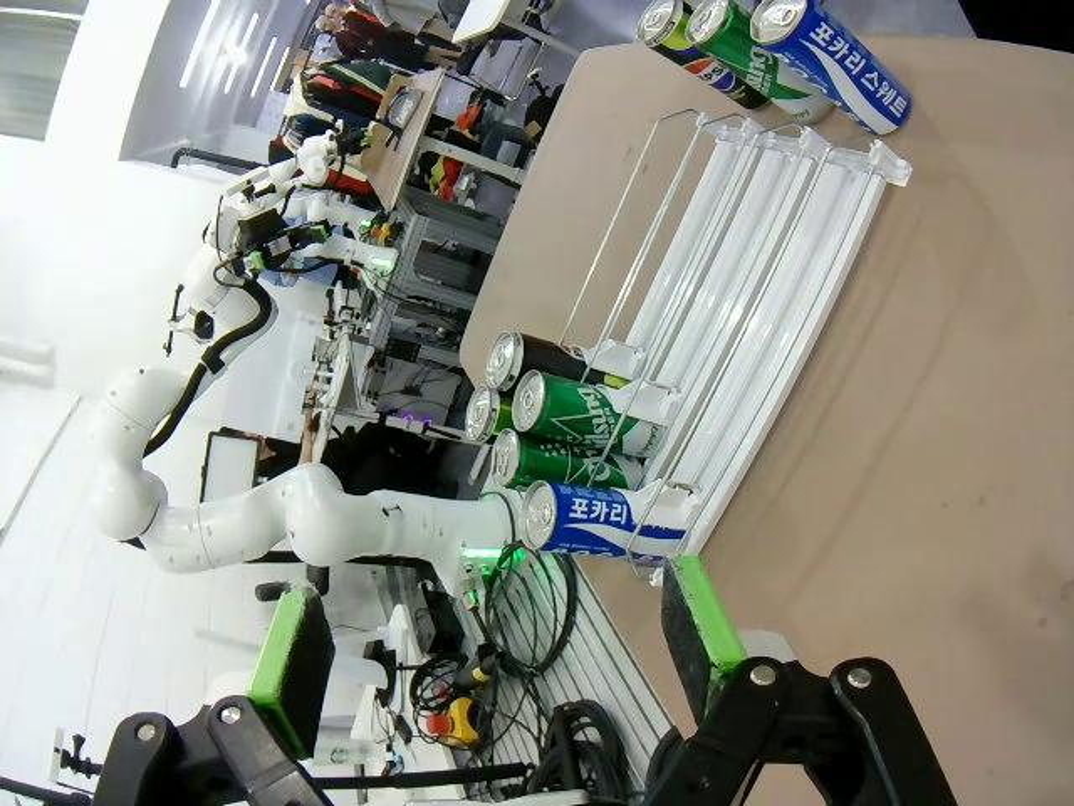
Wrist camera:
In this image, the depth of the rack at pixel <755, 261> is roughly 48.3cm.
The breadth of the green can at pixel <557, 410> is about 5.2cm.
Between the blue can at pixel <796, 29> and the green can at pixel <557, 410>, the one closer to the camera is the blue can.
